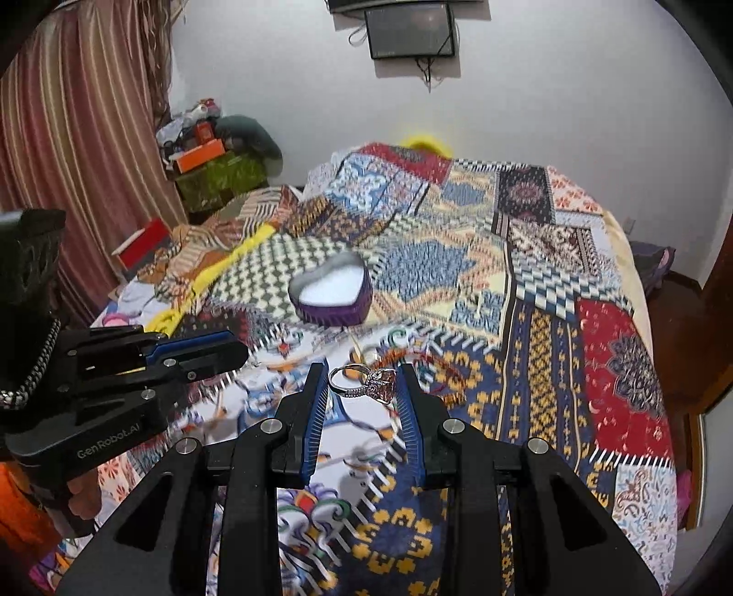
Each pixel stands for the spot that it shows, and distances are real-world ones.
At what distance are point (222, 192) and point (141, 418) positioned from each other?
1.32 meters

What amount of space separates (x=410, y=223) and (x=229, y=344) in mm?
462

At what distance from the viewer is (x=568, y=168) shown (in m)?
0.98

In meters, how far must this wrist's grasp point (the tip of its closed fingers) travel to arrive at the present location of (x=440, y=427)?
0.06

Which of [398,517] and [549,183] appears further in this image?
[549,183]

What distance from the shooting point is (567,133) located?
2.832 ft

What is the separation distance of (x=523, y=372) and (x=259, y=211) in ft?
3.50

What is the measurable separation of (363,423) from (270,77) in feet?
5.88

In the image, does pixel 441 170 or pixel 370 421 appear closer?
pixel 370 421

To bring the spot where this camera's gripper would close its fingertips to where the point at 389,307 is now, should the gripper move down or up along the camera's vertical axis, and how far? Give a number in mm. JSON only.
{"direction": "up", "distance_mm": 31}

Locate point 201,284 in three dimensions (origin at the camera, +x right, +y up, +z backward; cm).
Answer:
(-31.1, 3.8, -50.5)

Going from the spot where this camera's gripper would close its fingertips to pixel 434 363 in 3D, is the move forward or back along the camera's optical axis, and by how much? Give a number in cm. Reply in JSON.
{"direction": "forward", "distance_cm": 9.2}

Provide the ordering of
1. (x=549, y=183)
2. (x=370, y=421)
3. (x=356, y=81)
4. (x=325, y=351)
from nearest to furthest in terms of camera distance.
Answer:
(x=370, y=421)
(x=325, y=351)
(x=549, y=183)
(x=356, y=81)

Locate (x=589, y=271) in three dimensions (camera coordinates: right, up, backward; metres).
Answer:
(0.414, 0.056, -0.376)

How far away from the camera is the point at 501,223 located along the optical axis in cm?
42.5

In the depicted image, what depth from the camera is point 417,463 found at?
0.225ft

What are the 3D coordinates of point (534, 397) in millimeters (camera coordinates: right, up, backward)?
(138, -73, -179)

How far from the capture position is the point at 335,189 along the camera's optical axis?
1.874ft

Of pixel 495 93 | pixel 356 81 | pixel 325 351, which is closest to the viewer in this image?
pixel 325 351

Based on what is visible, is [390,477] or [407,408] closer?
[407,408]

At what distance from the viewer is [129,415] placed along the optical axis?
0.248ft

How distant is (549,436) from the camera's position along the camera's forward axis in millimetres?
147

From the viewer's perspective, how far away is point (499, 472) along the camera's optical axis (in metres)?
0.06

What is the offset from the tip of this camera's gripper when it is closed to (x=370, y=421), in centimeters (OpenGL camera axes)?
(0.9, -4.8, -6.0)

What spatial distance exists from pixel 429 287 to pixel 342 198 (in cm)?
34.3

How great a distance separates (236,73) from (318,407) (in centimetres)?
199.0

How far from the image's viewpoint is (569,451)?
0.14 metres
